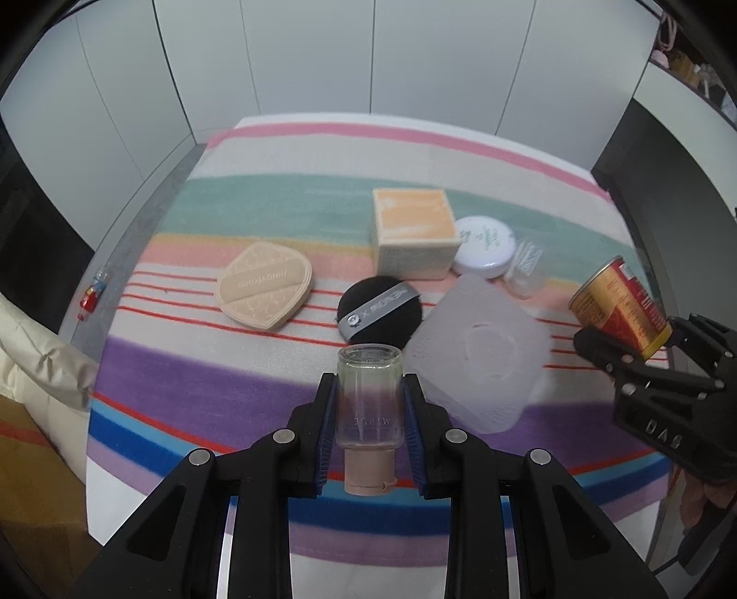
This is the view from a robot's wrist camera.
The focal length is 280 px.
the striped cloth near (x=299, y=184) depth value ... 244 millimeters
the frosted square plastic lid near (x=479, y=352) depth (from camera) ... 155 millimeters
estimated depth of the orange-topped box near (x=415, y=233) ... 165 millimeters
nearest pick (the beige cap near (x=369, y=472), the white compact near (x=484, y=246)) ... The beige cap
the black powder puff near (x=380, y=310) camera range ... 175 millimeters
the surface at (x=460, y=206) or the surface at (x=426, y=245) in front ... The surface at (x=426, y=245)
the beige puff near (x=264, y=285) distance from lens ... 178 millimeters
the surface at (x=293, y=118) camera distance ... 309 millimeters
